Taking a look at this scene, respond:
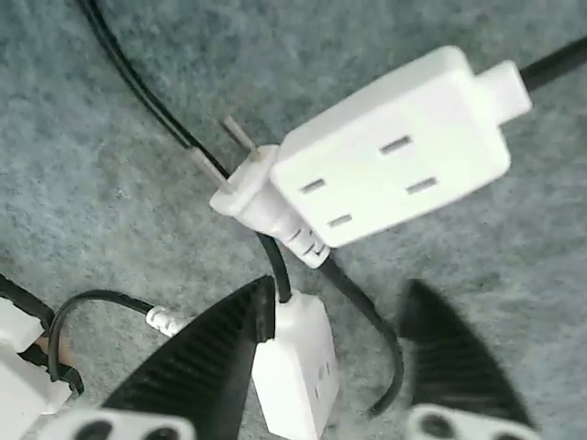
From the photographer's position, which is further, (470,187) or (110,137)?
(110,137)

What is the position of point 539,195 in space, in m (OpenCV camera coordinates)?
(0.063, -0.007, 0.110)

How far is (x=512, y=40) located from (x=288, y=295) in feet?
0.321

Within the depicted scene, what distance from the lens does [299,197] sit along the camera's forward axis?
10.5 cm

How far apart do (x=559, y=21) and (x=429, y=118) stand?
0.115 feet

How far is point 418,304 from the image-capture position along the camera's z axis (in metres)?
0.109

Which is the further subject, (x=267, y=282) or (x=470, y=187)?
(x=267, y=282)

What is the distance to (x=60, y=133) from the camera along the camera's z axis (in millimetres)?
137

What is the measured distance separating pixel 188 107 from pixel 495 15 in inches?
3.23

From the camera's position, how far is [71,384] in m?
0.226

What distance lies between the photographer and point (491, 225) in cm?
11.8

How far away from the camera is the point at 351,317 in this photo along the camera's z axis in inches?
5.96

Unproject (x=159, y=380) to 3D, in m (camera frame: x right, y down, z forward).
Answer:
(-0.030, 0.033, 0.086)

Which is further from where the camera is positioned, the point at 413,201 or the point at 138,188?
the point at 138,188

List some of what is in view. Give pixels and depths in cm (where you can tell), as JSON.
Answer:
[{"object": "white outlet block", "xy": [394, 148], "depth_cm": 9.3}, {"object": "grey carpet", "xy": [93, 137], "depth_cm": 13.5}, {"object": "smaller cord socket", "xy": [295, 368]}, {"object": "two-prong plug", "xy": [246, 188], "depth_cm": 10.6}]

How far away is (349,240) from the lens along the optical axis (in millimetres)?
109

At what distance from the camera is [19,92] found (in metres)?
0.132

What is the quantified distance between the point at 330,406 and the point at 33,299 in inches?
5.81
